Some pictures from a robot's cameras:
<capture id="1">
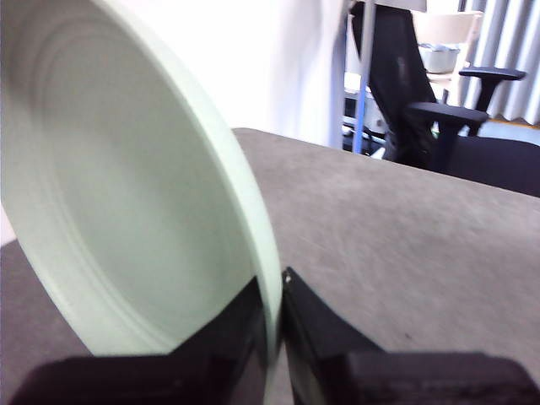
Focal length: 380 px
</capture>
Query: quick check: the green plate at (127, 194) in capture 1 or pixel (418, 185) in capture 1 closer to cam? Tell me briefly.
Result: The green plate at (127, 194) in capture 1 is in front.
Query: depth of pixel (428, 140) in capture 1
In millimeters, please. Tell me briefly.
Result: I'd say 1324 millimeters.
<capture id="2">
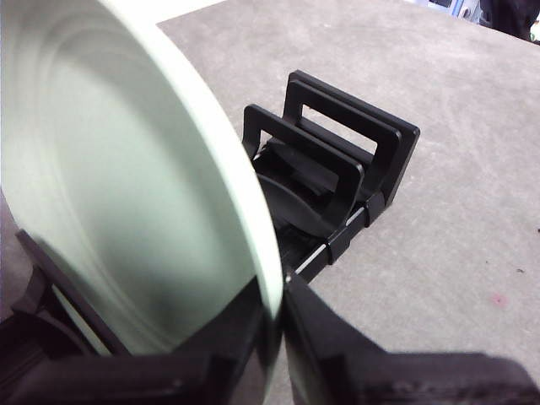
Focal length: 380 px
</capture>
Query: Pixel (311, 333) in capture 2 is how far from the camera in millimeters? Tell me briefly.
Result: Depth: 87 millimeters.
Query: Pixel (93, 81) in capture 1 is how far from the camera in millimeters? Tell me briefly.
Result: That's 141 millimeters.
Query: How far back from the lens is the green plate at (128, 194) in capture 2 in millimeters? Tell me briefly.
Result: Close to 158 millimeters.
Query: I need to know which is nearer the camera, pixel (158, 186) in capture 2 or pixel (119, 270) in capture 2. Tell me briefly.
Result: It's pixel (158, 186) in capture 2.
